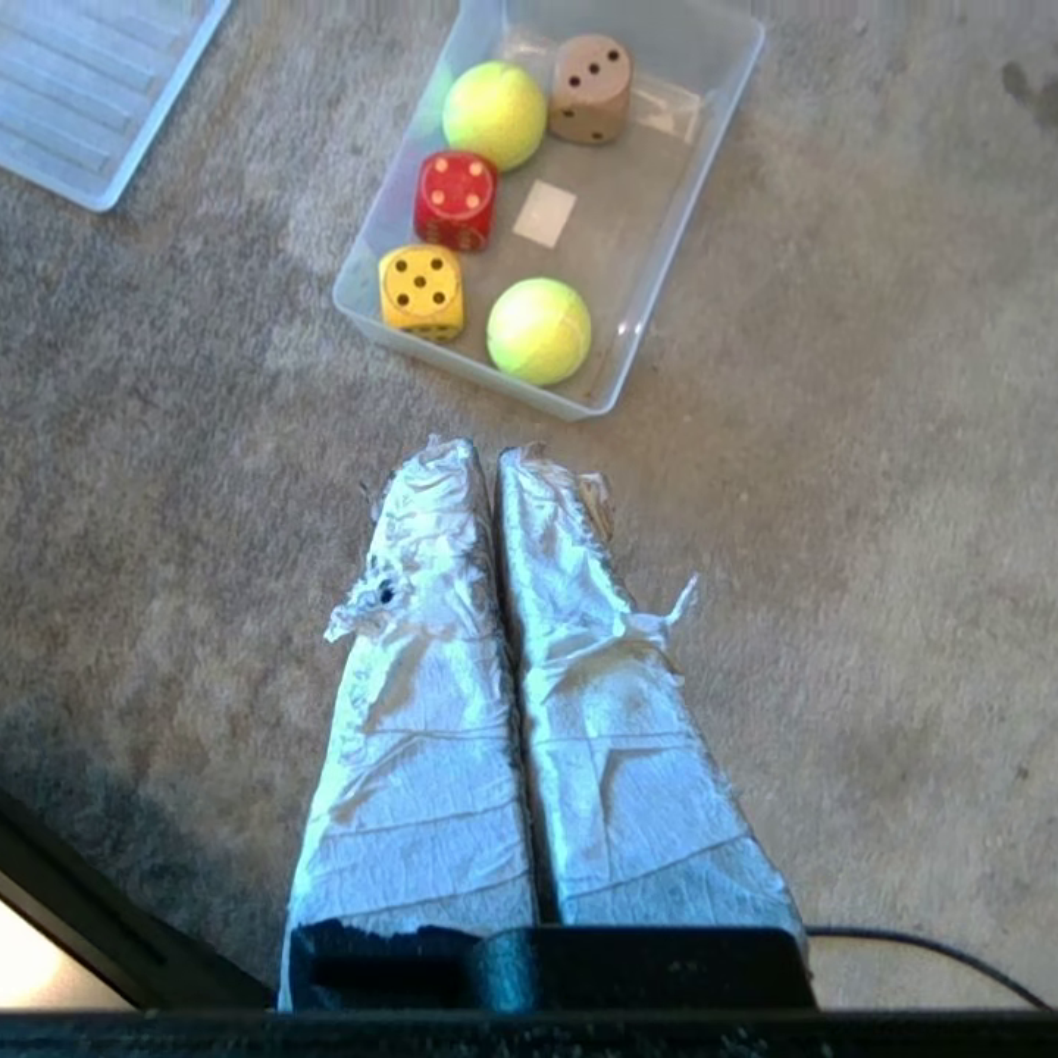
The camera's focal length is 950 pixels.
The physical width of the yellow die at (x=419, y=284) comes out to 2.0 inches.
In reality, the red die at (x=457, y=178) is 1.9 inches wide.
